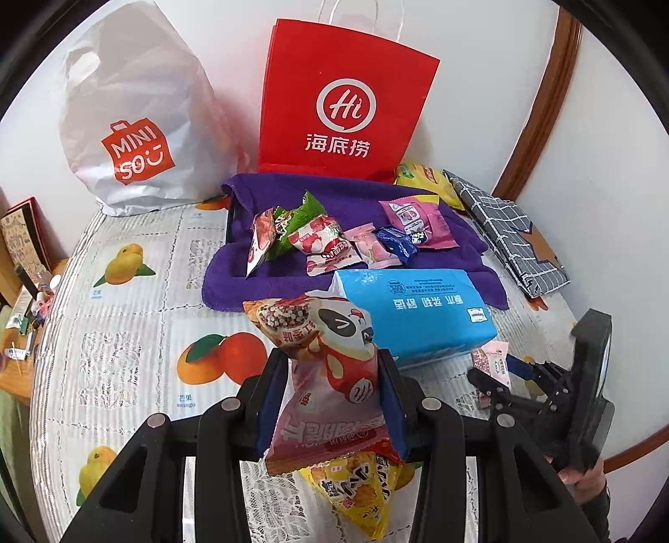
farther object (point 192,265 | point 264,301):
point 192,265
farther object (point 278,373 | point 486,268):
point 486,268
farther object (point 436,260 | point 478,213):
point 478,213
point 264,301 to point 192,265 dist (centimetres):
19.4
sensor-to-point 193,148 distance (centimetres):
25.0
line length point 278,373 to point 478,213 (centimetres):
48.7
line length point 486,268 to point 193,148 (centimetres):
41.4
